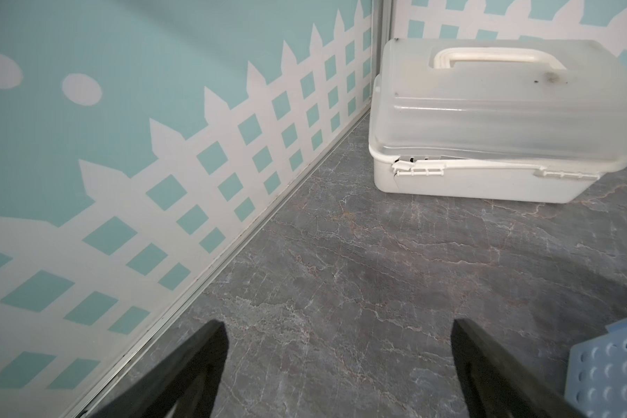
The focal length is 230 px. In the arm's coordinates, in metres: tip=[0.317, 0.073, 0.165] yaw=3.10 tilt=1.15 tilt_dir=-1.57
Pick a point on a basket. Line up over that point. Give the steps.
Basket: at (608, 388)
Going straight down, the gripper lands at: (349, 374)
Error right in the image: about 0.177 m
Error up in the image: about -0.012 m
Image right, in the arm's axes = (cos(yaw), sin(yaw)) = (cos(3.10), sin(3.10)) = (-0.999, 0.042)
Image up, in the arm's axes = (-sin(yaw), cos(yaw)) = (-0.042, -0.999)
Move = error right * image right + error up * image up = 0.177 * (-0.999, 0.042) + (-0.012) * (-0.042, -0.999) = (-0.176, 0.019) m
Goal = tip + move = (0.317, 0.073) + (-0.176, 0.019) = (0.141, 0.092) m
Length of the move = sqrt((-0.176)^2 + 0.019^2) = 0.177 m
Already lined up (within 0.02 m)? 0.177 >= 0.02, so no
